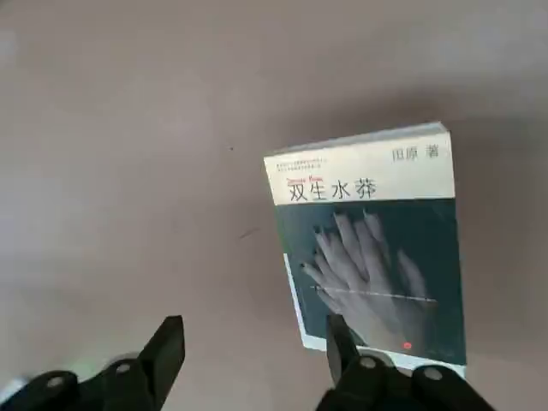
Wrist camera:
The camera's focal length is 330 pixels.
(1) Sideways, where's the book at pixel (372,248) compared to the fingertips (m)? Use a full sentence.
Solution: The off-center distance of the book at pixel (372,248) from the gripper centerline is 0.098m to the right.
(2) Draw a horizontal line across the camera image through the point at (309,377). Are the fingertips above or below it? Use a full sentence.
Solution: In the camera image, the fingertips are above the point at (309,377).
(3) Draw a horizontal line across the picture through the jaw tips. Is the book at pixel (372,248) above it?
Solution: Yes.
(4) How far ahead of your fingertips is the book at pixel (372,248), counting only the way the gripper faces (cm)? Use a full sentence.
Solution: In the pointing direction, the distance still to close between the jaws and the book at pixel (372,248) is 15.2cm.
